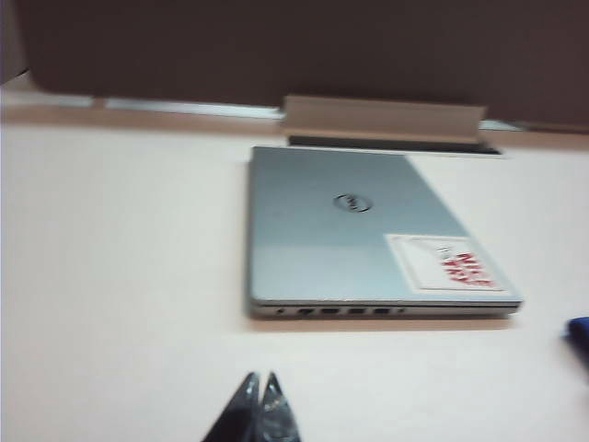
the laptop left or right of hand:
right
